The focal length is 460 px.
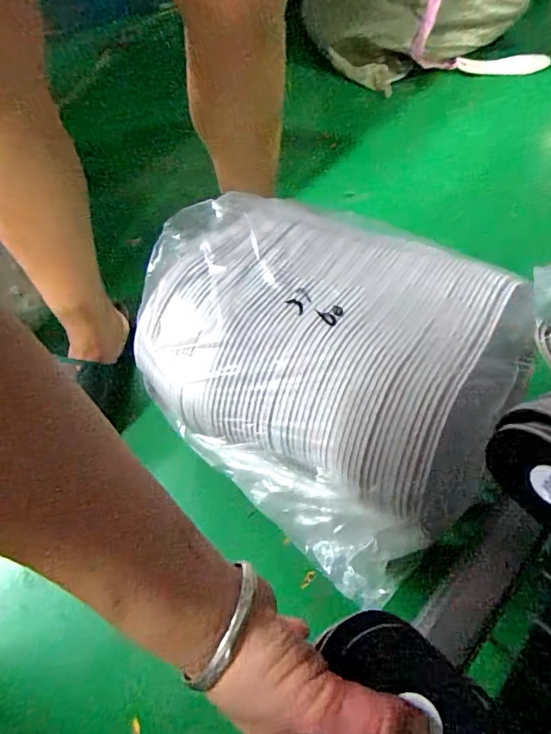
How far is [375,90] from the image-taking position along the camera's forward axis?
105.5cm

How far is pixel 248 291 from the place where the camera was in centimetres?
38.5

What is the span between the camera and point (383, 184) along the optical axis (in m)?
1.082

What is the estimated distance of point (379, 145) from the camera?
1.072 meters

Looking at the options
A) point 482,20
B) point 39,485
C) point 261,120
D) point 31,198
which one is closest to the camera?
point 39,485

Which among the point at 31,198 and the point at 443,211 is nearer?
the point at 31,198

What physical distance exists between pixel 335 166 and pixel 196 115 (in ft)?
1.977

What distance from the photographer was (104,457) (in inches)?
7.83

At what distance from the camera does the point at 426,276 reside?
39.5 cm

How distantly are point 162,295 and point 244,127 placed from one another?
24.8cm

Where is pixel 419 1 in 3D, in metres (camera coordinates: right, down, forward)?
(0.311, -0.788, 0.990)

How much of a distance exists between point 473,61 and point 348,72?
0.288 m

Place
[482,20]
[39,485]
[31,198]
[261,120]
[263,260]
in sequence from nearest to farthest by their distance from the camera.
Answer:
[39,485]
[263,260]
[31,198]
[261,120]
[482,20]

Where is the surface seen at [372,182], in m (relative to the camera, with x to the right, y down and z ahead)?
(0.227, -0.433, 1.079)

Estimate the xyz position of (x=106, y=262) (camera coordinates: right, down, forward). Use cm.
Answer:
(-20.2, -12.6, 55.2)

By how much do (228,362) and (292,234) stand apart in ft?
0.482

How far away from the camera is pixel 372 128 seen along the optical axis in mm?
1066

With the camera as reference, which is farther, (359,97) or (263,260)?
(359,97)

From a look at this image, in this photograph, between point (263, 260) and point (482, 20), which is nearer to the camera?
point (263, 260)

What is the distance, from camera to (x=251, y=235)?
0.403 metres

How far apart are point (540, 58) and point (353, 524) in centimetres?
122.1

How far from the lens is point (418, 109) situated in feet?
3.511

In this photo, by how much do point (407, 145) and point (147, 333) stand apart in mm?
948
